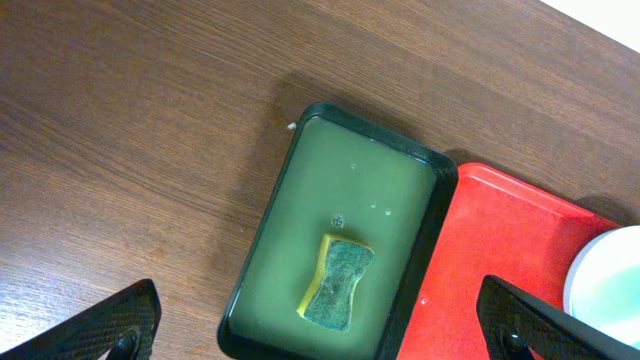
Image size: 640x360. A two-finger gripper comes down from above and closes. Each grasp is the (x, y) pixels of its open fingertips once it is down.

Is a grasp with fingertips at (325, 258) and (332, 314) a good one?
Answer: No

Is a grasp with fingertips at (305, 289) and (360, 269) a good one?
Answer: No

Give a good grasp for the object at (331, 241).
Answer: [[305, 270], [360, 287]]

